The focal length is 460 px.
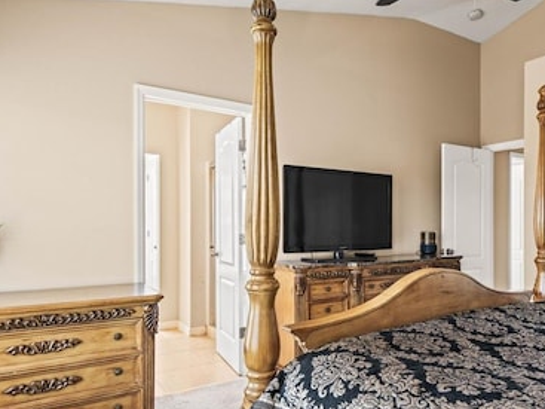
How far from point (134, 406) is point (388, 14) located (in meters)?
4.08

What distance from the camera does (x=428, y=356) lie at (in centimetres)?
130

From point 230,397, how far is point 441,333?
2.30 meters

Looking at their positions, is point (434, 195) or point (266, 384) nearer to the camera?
point (266, 384)

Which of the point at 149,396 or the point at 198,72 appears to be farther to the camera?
the point at 198,72

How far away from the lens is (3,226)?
299cm

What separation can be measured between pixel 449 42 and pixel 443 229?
83.6 inches

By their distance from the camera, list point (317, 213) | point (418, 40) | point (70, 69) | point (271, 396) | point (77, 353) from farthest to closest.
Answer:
point (418, 40) → point (317, 213) → point (70, 69) → point (77, 353) → point (271, 396)

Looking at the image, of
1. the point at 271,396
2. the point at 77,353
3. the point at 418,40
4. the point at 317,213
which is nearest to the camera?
the point at 271,396

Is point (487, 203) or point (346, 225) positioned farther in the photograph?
point (487, 203)

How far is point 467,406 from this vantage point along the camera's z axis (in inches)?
37.5

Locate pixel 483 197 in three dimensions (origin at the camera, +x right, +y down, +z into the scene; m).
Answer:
(2.45, -0.09, 5.12)

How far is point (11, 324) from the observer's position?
2430 millimetres

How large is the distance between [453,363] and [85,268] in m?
2.60

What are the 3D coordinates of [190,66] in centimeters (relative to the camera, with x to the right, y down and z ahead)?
(-60, -105, 368)

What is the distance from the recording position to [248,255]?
1566 mm

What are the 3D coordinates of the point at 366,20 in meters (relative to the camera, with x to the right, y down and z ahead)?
(0.94, -1.81, 4.53)

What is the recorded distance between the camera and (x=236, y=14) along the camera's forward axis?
12.6 feet

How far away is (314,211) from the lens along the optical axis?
4.02m

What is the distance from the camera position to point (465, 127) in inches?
205

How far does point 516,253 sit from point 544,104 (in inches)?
159

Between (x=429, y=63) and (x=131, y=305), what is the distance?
3963mm

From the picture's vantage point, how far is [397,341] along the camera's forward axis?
1.45 m
